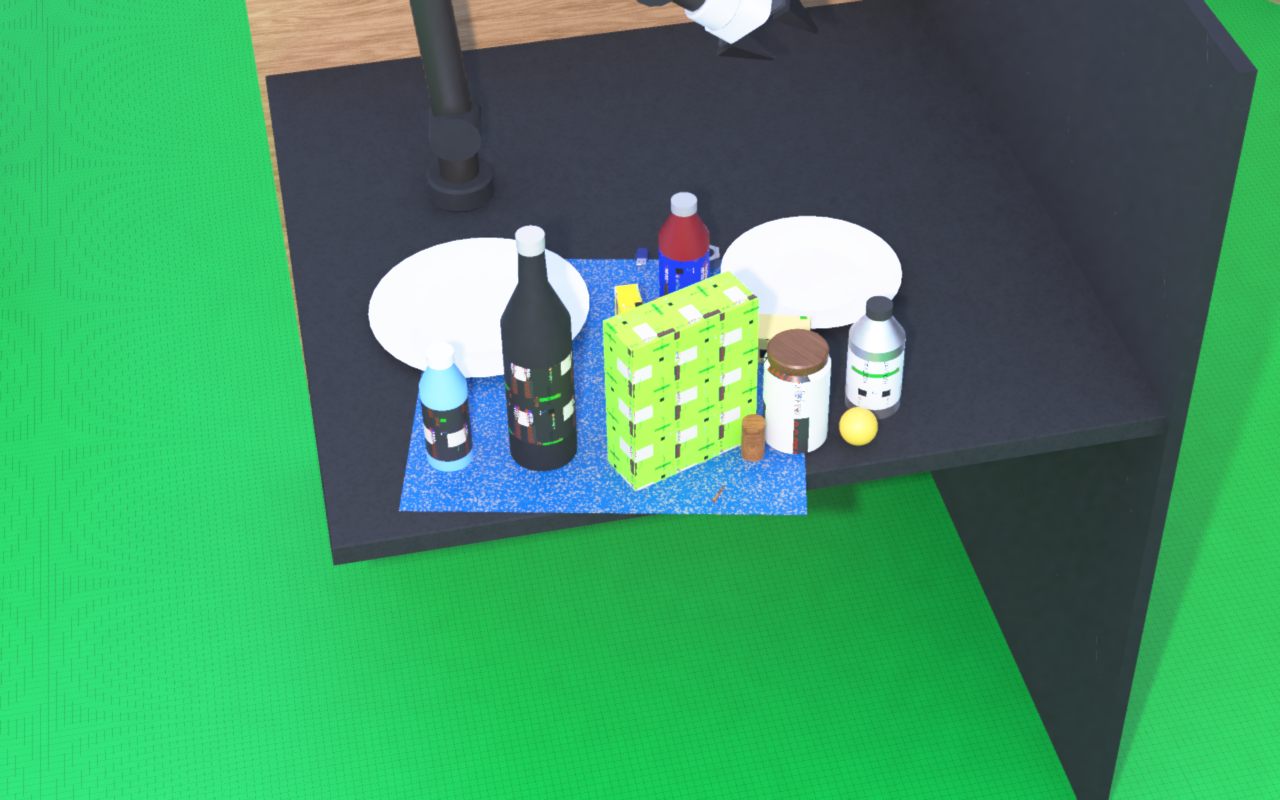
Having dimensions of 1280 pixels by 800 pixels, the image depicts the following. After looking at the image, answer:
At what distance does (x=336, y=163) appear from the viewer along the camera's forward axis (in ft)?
9.290

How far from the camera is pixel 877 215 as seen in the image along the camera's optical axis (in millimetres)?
2726

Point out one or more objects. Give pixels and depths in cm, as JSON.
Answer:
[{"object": "bottle", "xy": [683, 246], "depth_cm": 248.9}]

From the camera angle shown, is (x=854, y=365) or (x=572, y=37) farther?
(x=572, y=37)

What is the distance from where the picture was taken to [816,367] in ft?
7.596

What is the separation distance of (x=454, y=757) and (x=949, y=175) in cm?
106.6

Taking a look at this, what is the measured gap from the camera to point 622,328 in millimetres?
2247

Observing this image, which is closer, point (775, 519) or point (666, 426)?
point (666, 426)

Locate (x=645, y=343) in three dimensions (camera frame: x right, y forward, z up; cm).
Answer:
(0.6, 222.8, 5.9)

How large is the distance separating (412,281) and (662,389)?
18.72 inches

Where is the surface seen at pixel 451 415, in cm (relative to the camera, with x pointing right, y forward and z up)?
(-20.5, 233.2, -1.7)

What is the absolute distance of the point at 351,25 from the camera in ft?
9.737

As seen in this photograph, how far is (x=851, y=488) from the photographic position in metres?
3.425

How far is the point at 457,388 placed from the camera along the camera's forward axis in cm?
231.8

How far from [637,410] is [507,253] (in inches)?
17.97

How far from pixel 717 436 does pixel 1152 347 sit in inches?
20.16

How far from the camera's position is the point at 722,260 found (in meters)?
2.635

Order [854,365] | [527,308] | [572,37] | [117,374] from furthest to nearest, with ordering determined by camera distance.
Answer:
[117,374], [572,37], [854,365], [527,308]
